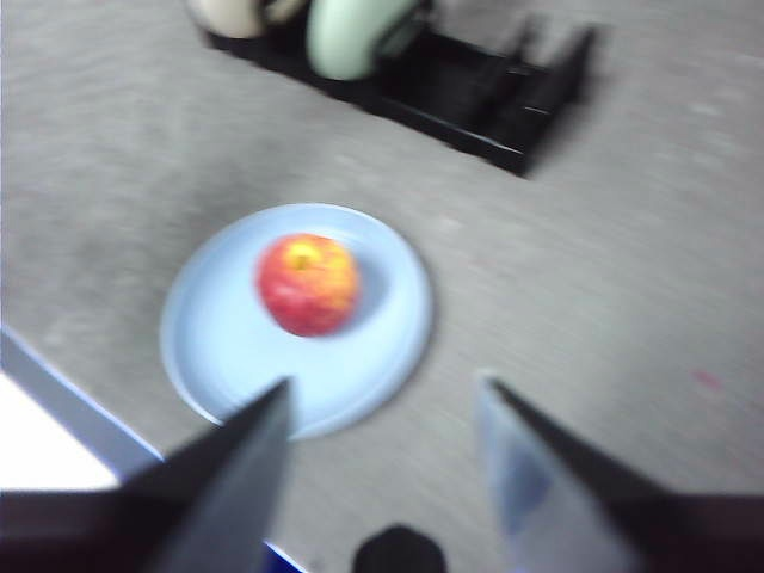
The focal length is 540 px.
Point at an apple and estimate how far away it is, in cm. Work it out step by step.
Position in the image: (308, 283)
Edge pixels: (256, 285), (359, 285)
Span in the image = 359 − 256 = 103 px
Real span ≈ 7.1 cm
Distance = focal length × real span / span in the image = 540 × 7.1 / 103 = 37.2 cm
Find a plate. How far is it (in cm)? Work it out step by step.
Position in the image: (382, 334)
Edge pixels: (170, 291), (425, 347)
Span in the image = √((425 − 170)² + (347 − 291)²) = 261 px
Real span ≈ 21.5 cm
Distance = focal length × real span / span in the image = 540 × 21.5 / 261 = 44.5 cm
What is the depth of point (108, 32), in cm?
65.1
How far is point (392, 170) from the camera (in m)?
0.50
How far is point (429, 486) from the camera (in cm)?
36.6
